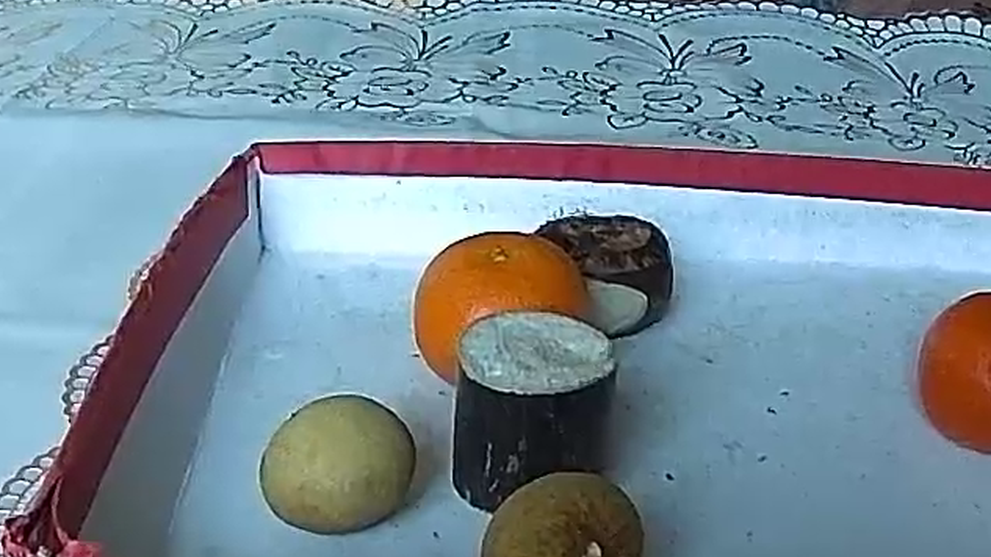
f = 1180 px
Find the real distance, not the image one, between the yellowish round fruit at (x=338, y=462) and the dark sugarcane stub at (x=531, y=370). (in centimeters) Leave out the unit. Answer: 4.3
Across, is the yellowish round fruit at (x=338, y=462) bigger than 2 cm? Answer: yes
